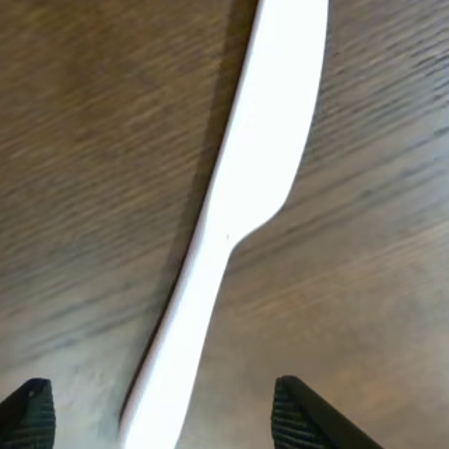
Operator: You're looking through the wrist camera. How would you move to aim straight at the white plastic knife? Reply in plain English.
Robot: It needs 28 millimeters to the right and 44 millimeters up.
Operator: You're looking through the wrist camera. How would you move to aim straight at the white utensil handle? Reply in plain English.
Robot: It needs 2 millimeters to the left and 51 millimeters down.
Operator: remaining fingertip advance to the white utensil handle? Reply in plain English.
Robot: Looks like 47 millimeters.
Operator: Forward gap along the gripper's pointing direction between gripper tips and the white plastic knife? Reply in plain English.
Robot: Approx. 50 millimeters.
